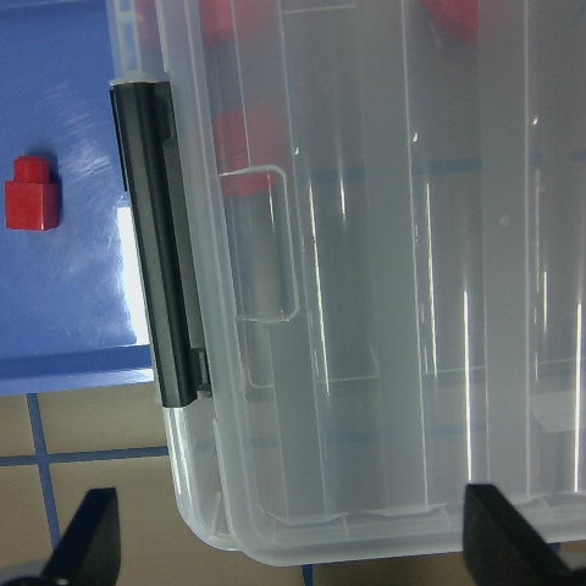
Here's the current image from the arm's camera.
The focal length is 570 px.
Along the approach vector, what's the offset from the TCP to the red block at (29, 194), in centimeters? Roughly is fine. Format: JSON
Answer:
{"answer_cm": 30}
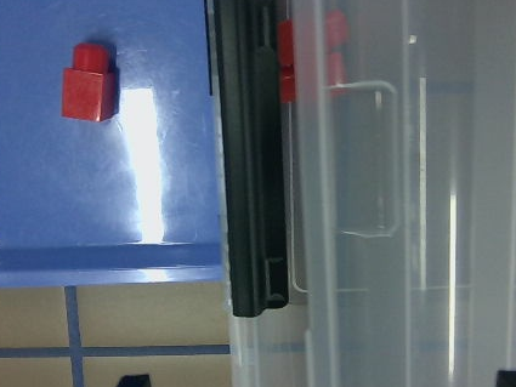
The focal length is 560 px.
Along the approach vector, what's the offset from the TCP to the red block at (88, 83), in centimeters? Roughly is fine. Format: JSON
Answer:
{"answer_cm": 28}
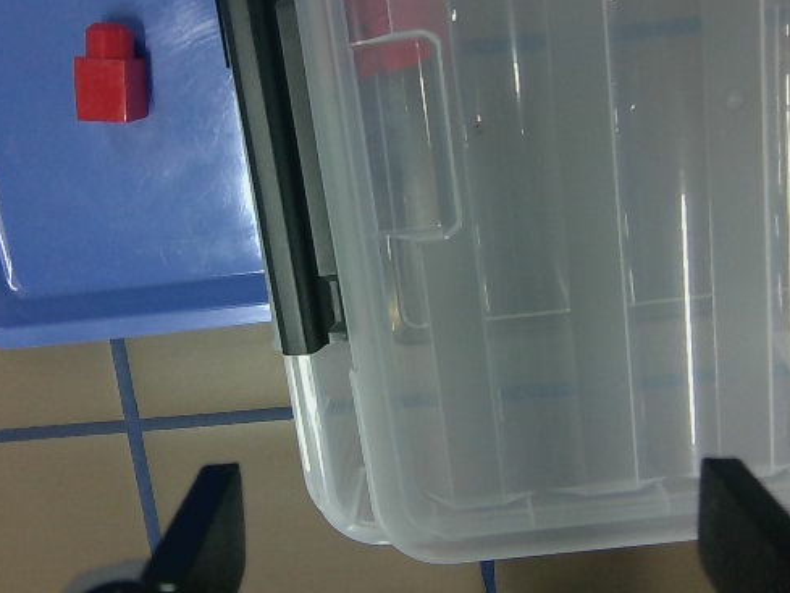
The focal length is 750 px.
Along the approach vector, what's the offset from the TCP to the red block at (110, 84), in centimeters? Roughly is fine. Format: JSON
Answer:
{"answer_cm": 29}
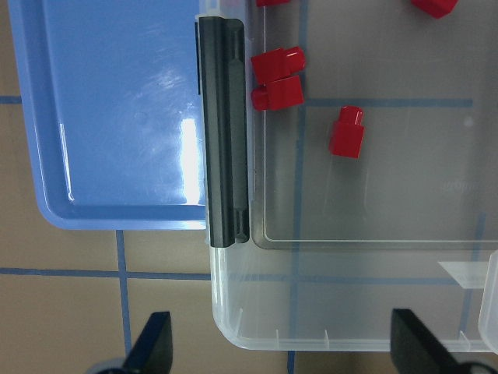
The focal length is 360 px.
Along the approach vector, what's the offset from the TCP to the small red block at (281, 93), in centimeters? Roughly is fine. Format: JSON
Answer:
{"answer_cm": 26}
